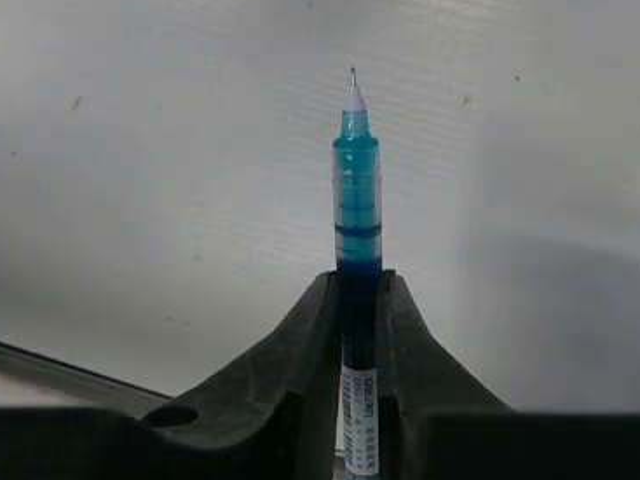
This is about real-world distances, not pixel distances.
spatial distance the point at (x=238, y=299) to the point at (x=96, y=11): 115 millimetres
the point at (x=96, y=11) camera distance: 248 millimetres
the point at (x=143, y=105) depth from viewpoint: 252 millimetres
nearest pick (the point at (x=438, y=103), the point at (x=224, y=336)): The point at (x=438, y=103)
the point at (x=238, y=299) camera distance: 259 millimetres
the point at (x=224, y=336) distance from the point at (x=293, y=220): 56 millimetres
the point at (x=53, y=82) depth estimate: 263 millimetres
